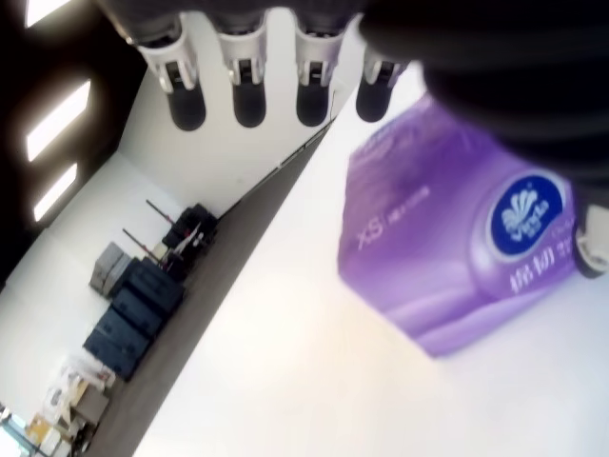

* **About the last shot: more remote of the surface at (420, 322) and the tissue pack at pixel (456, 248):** the surface at (420, 322)
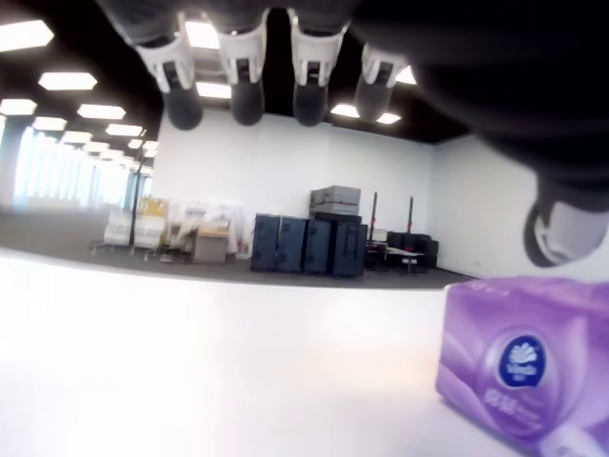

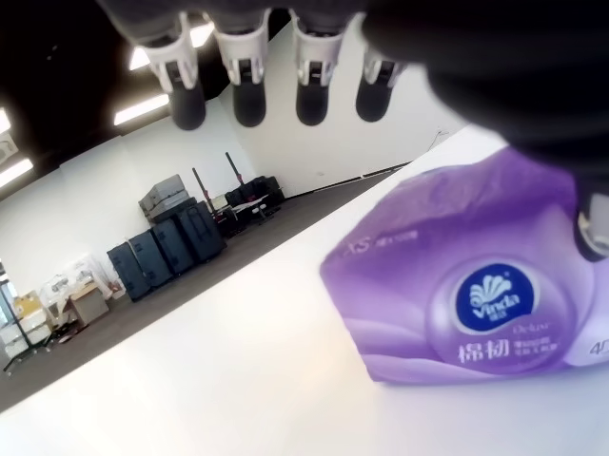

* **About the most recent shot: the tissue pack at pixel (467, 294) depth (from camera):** 10.8 cm
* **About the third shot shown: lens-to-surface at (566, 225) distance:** 8.4 cm
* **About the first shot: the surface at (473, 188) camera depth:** 10.4 cm
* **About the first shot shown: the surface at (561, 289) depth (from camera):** 11.7 cm
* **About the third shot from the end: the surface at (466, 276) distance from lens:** 12.0 cm
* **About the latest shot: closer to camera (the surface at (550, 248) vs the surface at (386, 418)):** the surface at (550, 248)
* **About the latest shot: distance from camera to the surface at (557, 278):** 8.9 cm
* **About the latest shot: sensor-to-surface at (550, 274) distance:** 9.0 cm
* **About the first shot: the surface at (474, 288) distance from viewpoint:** 12.2 cm
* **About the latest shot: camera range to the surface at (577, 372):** 9.8 cm
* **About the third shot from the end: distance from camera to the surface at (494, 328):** 13.3 cm
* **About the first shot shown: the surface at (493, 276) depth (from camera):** 11.7 cm
